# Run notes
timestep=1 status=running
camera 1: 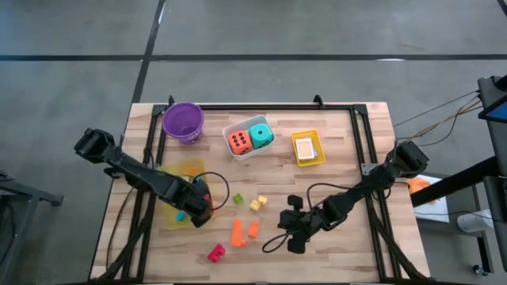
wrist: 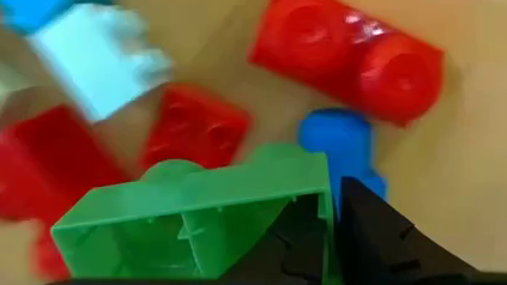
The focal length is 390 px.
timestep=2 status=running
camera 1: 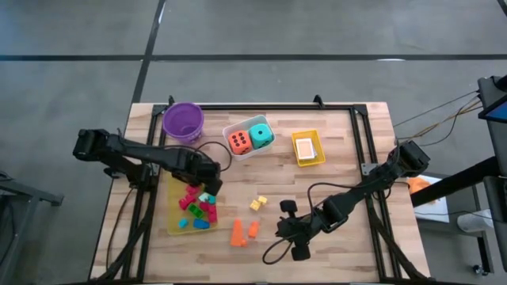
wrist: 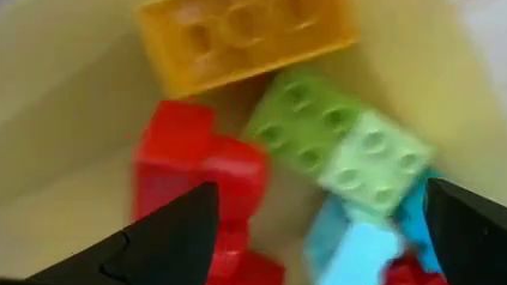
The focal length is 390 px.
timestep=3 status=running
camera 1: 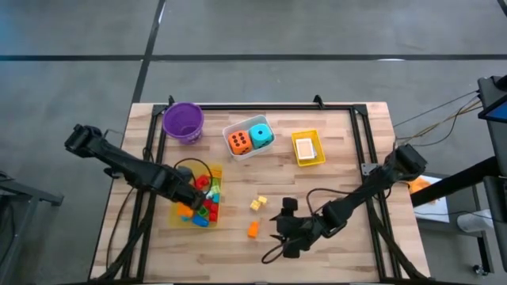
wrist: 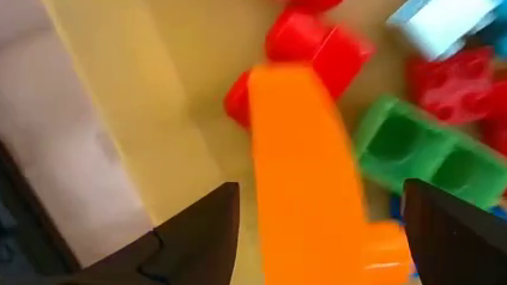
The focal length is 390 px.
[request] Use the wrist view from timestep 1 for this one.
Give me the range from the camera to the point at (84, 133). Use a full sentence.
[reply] From where the picture was taken, the point at (84, 133) is about 6.2 inches away.
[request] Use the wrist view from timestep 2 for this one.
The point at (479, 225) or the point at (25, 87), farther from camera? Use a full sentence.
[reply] Between the point at (479, 225) and the point at (25, 87), the one lying at greater depth is the point at (25, 87).
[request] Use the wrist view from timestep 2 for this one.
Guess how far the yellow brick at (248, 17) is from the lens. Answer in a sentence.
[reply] The distance between the camera and the yellow brick at (248, 17) comes out to 4.7 inches.
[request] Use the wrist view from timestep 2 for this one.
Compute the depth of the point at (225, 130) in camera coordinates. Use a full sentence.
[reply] In camera coordinates, the point at (225, 130) has a depth of 6.2 inches.
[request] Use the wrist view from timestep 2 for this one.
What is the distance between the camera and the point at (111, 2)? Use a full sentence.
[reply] The point at (111, 2) appears at a camera distance of 5.6 inches.
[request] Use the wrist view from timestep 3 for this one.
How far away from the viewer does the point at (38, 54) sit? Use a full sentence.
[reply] Looking through the camera, the point at (38, 54) is about 7.6 inches away.
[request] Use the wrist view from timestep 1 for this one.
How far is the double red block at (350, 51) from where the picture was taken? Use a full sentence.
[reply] The z-distance from the camera to the double red block at (350, 51) is 4.6 inches.
